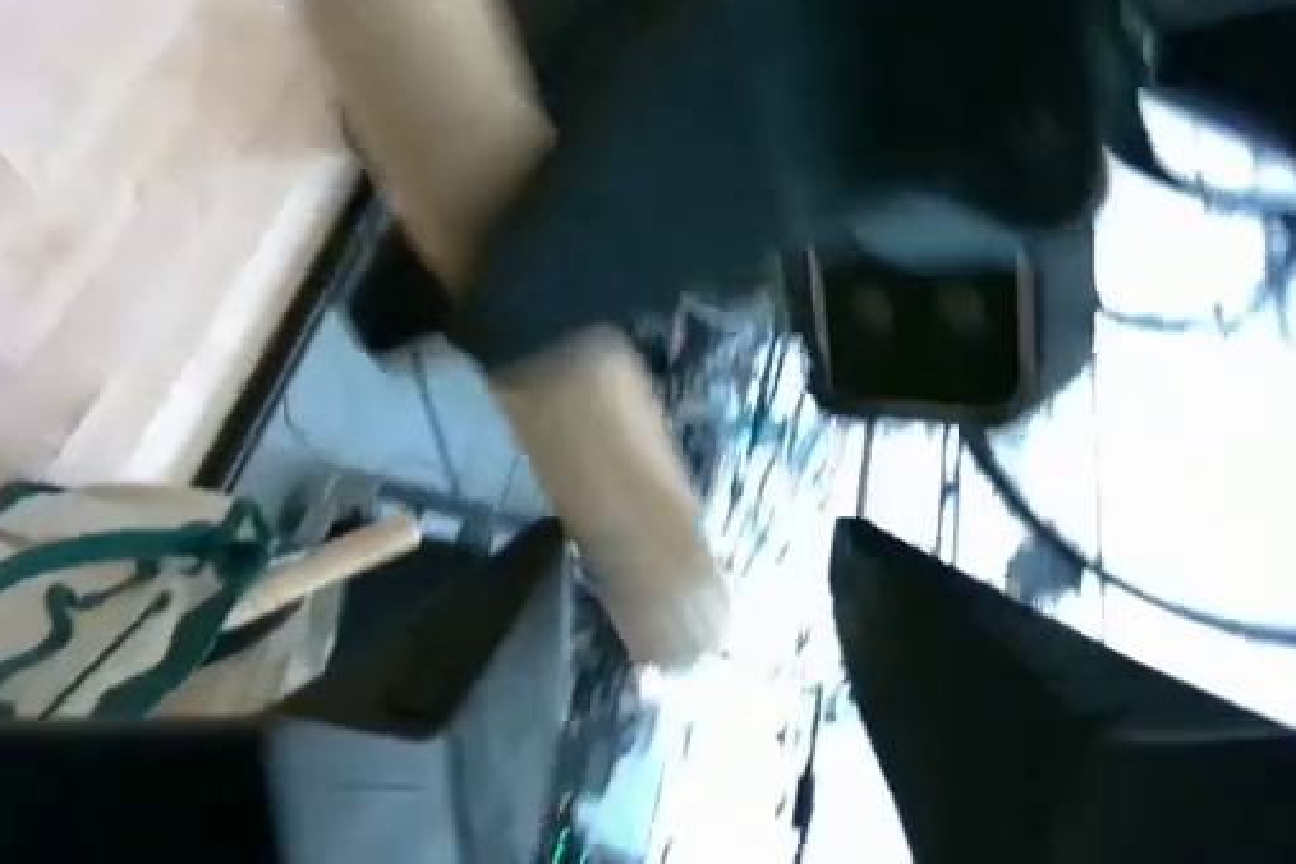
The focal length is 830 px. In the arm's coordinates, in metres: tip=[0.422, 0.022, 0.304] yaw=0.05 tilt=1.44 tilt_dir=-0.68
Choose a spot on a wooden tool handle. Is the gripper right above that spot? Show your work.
Wooden tool handle: pixel (359, 553)
Spot straight below the gripper: (673, 545)
Offset right in the picture ≈ 0.058 m (as if seen from straight overhead; perspective puts the point's pixel left of the landing spot)
Offset up in the picture ≈ -0.258 m
Picture right, in the arm's axes = (cos(yaw), sin(yaw)) = (cos(0.05), sin(0.05)) = (0.999, 0.050)
Picture up, in the arm's axes = (-sin(yaw), cos(yaw)) = (-0.050, 0.999)
Move = offset right × picture right + offset up × picture up = 0.058 × (0.999, 0.050) + (-0.258) × (-0.050, 0.999) = (0.071, -0.255) m
Target = tip + move = (0.422, 0.022) + (0.071, -0.255) = (0.493, -0.233) m
Length of the move = √(0.071² + (-0.255)²) = 0.265 m
Lined up (within 0.02 m)? 0.265 ≥ 0.02, so no
